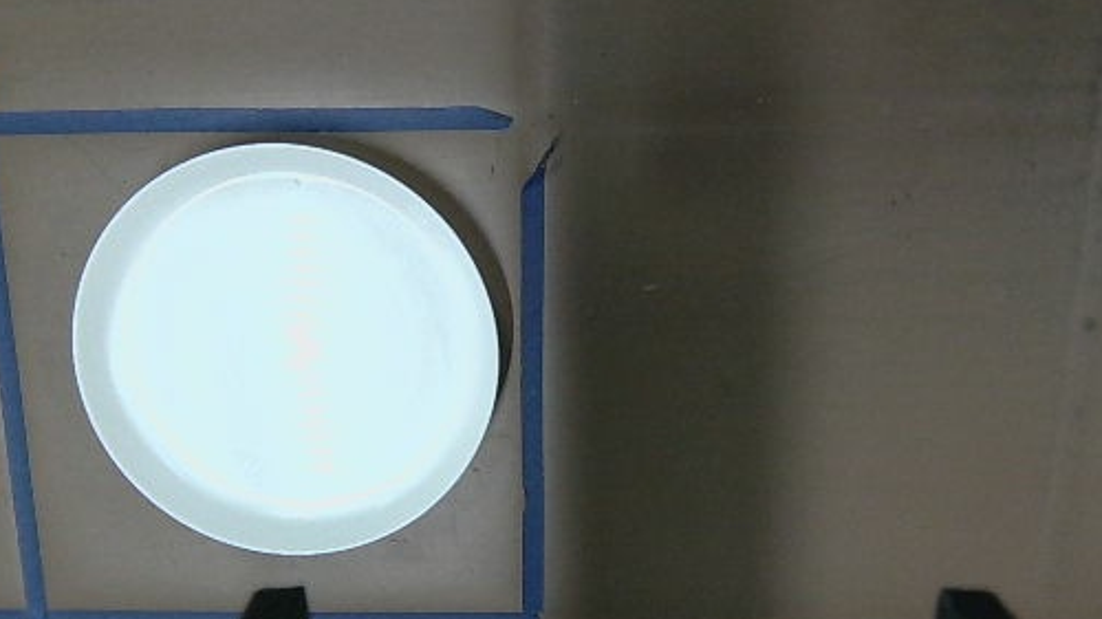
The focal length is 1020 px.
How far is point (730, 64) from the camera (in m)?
0.419
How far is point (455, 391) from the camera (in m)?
0.449
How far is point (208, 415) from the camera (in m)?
0.458
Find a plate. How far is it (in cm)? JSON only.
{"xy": [285, 342], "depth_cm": 45.0}
